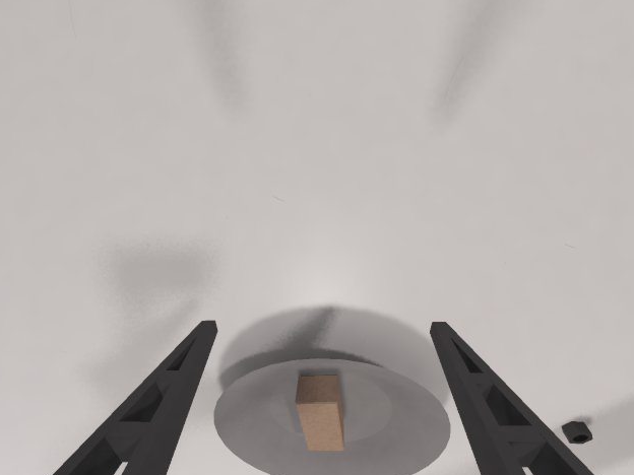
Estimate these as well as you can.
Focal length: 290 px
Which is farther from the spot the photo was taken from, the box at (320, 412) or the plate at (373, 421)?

It's the plate.

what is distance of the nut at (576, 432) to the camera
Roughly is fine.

22 centimetres or so.

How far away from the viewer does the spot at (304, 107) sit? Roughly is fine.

The spot at (304, 107) sits about 13 centimetres away.

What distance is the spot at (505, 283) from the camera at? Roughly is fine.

Somewhere near 17 centimetres.

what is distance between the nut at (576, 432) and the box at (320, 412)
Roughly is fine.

Somewhere around 20 centimetres.

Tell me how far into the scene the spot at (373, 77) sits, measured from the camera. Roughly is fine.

Maybe 12 centimetres.

